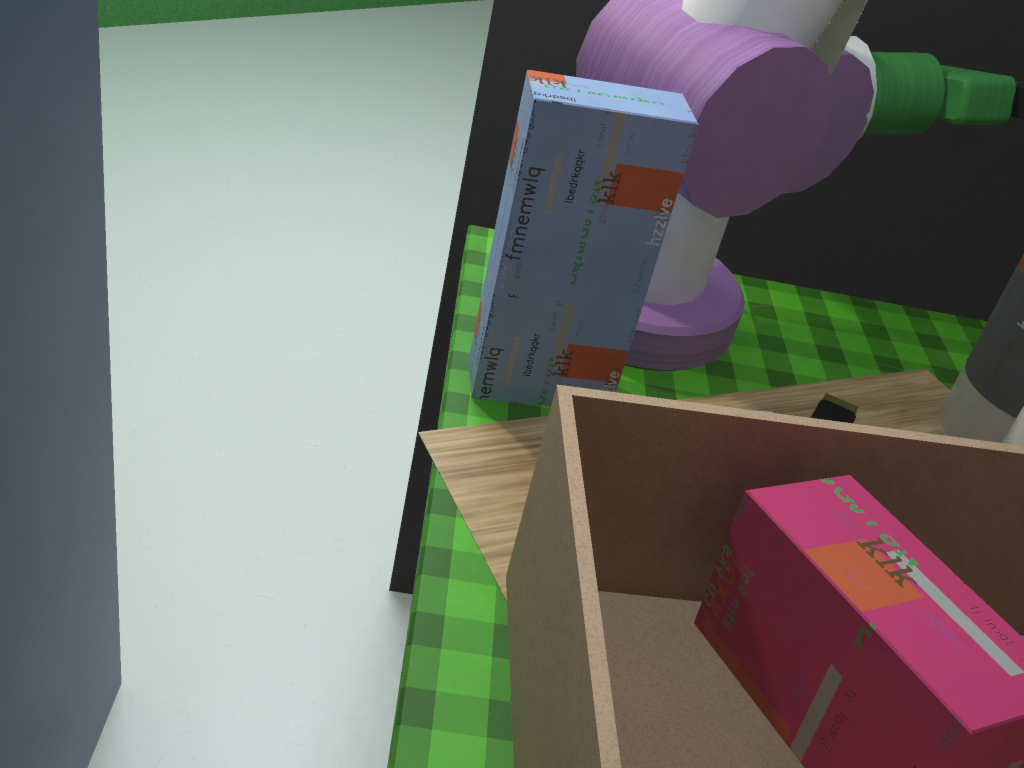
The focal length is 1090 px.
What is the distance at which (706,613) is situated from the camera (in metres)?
0.479

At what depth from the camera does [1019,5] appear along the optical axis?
0.912 meters

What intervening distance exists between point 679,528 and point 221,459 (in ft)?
3.552

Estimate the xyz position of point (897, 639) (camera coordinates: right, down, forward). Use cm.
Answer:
(13.7, 9.1, 38.7)

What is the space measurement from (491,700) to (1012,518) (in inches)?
10.30

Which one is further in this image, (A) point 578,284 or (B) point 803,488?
(A) point 578,284

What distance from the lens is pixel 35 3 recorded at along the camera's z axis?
645 mm

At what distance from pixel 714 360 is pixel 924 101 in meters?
0.277

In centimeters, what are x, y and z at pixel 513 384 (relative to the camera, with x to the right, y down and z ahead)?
(0.1, 0.0, 64.5)

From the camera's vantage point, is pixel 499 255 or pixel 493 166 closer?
pixel 499 255

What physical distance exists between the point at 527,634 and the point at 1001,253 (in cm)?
78.5

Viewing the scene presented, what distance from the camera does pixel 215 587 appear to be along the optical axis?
1.307 m

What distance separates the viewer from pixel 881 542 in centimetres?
43.5

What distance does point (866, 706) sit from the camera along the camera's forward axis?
39.6cm

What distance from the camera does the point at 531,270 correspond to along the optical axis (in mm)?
598

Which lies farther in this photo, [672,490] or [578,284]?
[578,284]

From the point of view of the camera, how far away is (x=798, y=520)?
1.433ft

